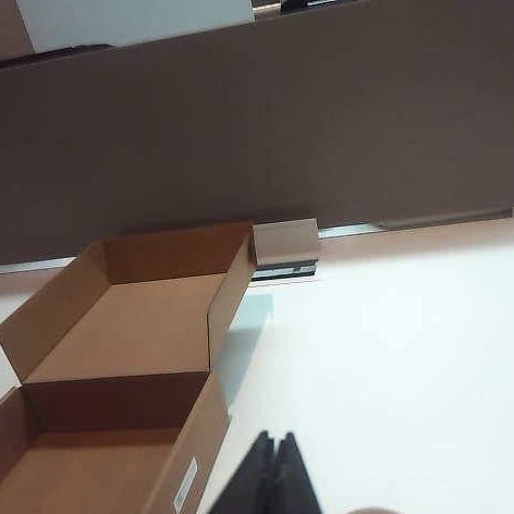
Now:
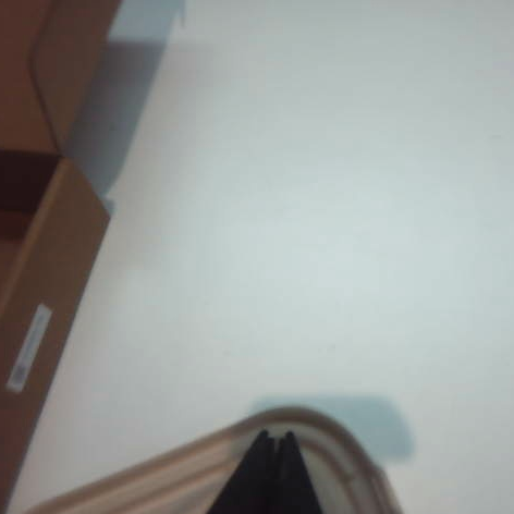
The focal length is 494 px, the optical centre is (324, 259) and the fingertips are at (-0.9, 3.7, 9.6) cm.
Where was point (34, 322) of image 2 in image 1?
[189, 469]
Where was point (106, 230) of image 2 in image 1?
[227, 429]
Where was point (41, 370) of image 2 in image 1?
[191, 503]
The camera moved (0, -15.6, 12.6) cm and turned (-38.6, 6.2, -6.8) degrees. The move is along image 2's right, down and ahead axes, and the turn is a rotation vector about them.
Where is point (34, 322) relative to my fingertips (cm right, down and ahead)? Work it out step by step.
Match in image 1: (189, 469)
Lens distortion: small
Corrected for the turn = (189, 469) rotated by (38.6, -6.2, 6.8) degrees = (130, 102)
Parallax in y = 102 - 322 = -220 px
Pixels from centre = 102 - 259 = -157 px
Depth = (focal length × move down - pixels from centre × move ahead) / parallax = (494 × (-15.6) - (-157) × 12.6) / (-220) = (-7706.4 - (-1978.2)) / (-220) = -5728.2 / (-220) = 26.0 cm
Right of the camera ≈ -15.1 cm
Down from the camera ≈ 3.3 cm
From the fingertips = (right, down, depth) - fingertips = (-15.1, 3.3, 26.0) - (-0.9, 3.7, 9.6) = (-14.2, -0.4, 16.4) cm
Would the fingertips close on that exact spot? no
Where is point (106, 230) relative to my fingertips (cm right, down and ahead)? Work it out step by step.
Match in image 1: (227, 429)
Lens distortion: small
Corrected for the turn = (227, 429) rotated by (38.6, -6.2, 6.8) degrees = (167, 66)
Parallax in y = 66 - 230 = -164 px
Pixels from centre = 66 - 259 = -193 px
Depth = (focal length × move down - pixels from centre × move ahead) / parallax = (494 × (-15.6) - (-193) × 12.6) / (-164) = (-7706.4 - (-2431.8)) / (-164) = -5274.6 / (-164) = 32.2 cm
Right of the camera = (x - centre x) × depth / focal length = (106 - 324) × 32.2 / 494 = -14.2 cm
Down from the camera = (y - centre y) × depth / focal length = (230 - 259) × 32.2 / 494 = -1.9 cm
From the fingertips = (right, down, depth) - fingertips = (-14.2, -1.9, 32.2) - (-0.9, 3.7, 9.6) = (-13.3, -5.6, 22.6) cm
Would the fingertips close on that exact spot? no
